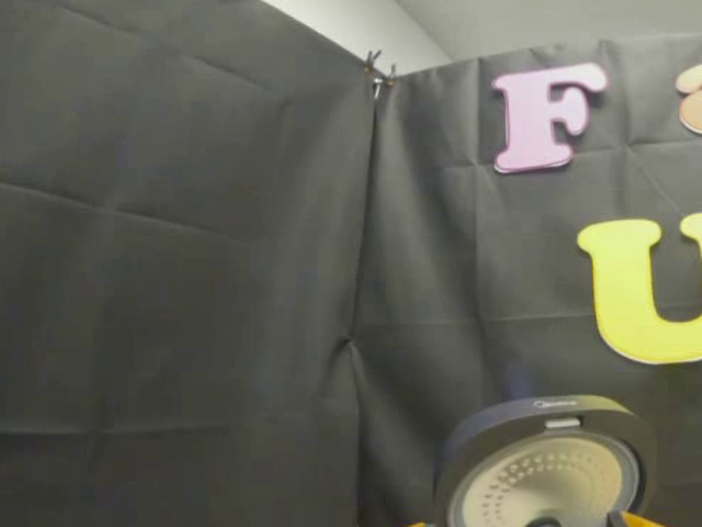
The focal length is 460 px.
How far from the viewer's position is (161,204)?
80.6 cm

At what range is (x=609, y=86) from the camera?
0.889 m

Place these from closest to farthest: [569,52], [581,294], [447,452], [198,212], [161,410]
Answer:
[447,452] → [161,410] → [581,294] → [198,212] → [569,52]

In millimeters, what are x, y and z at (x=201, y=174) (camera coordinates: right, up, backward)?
(-319, 201, -876)

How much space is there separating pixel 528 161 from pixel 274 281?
63.2 cm

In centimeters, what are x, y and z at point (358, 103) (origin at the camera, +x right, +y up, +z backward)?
(-1.1, 51.9, -124.7)

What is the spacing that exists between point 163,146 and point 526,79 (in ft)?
2.880

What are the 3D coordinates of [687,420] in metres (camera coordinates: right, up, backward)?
(0.588, -0.329, -0.600)

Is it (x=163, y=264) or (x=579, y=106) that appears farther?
(x=579, y=106)

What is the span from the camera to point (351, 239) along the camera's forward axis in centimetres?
111.3

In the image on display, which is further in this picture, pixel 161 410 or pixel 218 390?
pixel 218 390

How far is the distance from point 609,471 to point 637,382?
41.9 centimetres

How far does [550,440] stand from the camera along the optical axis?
353mm

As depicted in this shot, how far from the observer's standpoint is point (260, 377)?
2.810 feet

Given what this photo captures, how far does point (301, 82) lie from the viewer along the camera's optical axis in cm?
111.5

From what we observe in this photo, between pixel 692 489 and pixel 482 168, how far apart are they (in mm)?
917

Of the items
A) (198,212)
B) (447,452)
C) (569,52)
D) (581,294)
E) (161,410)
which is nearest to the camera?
(447,452)

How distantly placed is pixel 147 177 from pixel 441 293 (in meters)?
0.671

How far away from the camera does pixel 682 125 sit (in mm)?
753

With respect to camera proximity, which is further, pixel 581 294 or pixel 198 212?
pixel 198 212

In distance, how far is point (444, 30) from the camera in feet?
8.164

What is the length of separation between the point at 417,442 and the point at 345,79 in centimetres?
110.1

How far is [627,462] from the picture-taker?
1.126 ft
